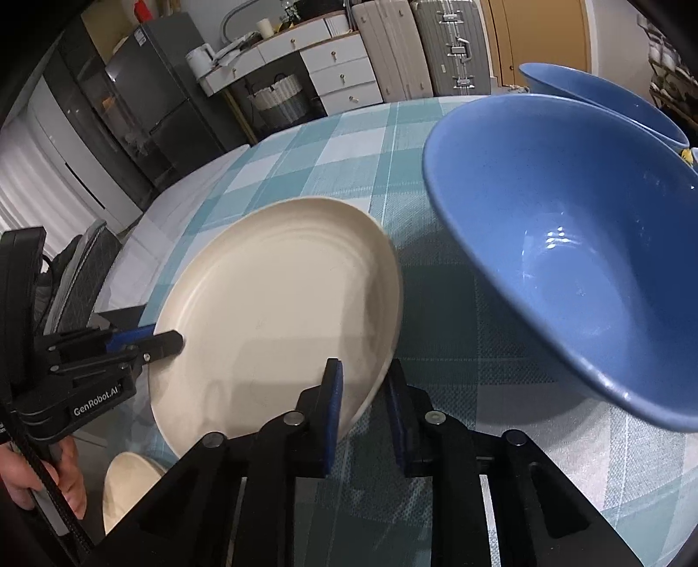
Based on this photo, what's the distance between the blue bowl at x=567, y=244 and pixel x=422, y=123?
Somewhere around 231 mm.
